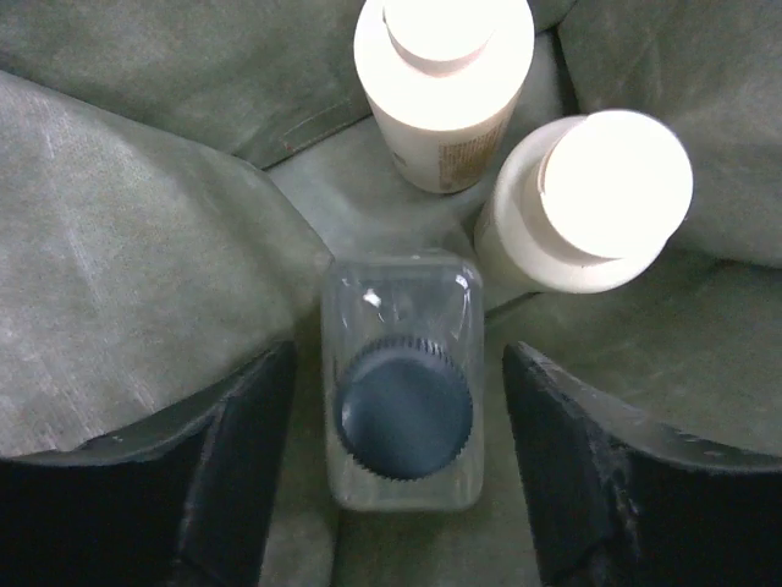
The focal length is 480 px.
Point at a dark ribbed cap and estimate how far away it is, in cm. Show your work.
Pixel: (401, 410)
Endpoints: (352, 454), (454, 364)
Size in the image = sqrt((454 - 352)^2 + (454 - 364)^2) = 136 px
True size: about 3.3 cm
Distance = focal length * true size / size in the image = 480 * 3.3 / 136 = 11.6 cm
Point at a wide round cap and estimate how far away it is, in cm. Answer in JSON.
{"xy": [441, 25], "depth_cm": 15.4}
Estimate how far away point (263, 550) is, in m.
0.11
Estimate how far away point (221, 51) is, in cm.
17.9
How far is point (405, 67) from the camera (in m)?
0.17
